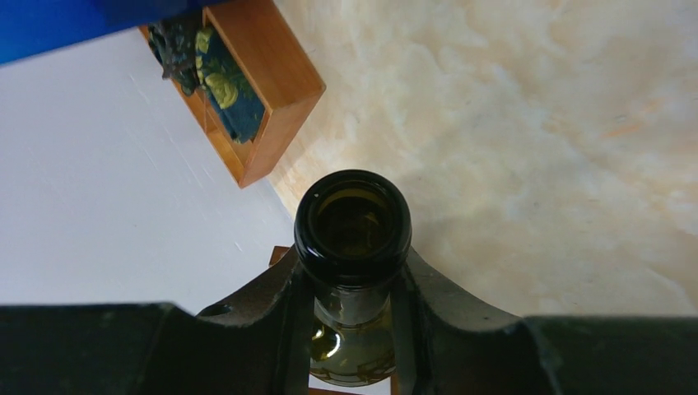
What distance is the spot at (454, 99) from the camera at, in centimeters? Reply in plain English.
Measured from the camera, the spot at (454, 99) is 18.1 cm away.

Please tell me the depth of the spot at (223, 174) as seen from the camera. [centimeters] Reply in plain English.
The depth of the spot at (223, 174) is 51.6 cm.

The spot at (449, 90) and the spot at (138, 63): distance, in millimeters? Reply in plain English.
distance from the spot at (449, 90) to the spot at (138, 63) is roughly 479 mm

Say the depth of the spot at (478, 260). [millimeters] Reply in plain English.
The spot at (478, 260) lies at roughly 234 mm from the camera.

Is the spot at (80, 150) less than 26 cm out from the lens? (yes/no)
No.

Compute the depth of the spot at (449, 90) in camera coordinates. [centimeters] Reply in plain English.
From the viewpoint of this photo, the spot at (449, 90) is 18.1 cm away.

